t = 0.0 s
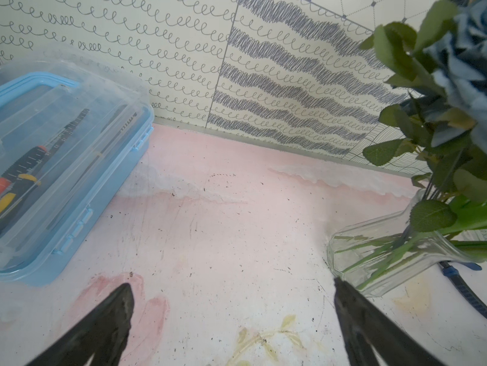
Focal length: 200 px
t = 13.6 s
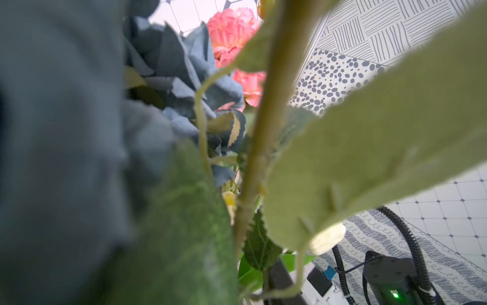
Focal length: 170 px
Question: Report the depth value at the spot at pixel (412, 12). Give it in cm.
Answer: 46.6 centimeters

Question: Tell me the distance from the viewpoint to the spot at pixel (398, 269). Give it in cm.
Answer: 23.2 centimeters

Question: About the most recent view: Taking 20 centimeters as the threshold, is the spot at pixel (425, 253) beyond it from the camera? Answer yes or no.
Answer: Yes

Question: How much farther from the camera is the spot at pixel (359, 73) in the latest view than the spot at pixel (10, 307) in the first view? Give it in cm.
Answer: 33.0 centimeters

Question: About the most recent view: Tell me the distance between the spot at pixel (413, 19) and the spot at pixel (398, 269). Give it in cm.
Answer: 59.8 centimeters

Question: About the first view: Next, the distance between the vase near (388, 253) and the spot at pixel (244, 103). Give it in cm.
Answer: 36.1 centimeters

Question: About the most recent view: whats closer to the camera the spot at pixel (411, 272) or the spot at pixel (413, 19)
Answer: The spot at pixel (411, 272)

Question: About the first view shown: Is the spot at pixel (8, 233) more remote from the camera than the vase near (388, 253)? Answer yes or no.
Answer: No

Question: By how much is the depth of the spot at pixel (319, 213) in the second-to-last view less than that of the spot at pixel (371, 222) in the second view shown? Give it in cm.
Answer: 7.8 centimeters

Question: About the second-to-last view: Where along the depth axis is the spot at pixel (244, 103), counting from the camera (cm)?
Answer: 44.9 centimeters

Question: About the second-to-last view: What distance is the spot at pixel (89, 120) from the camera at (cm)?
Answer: 26.6 centimeters

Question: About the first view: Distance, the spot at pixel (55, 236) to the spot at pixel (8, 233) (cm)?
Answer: 3.5 centimeters

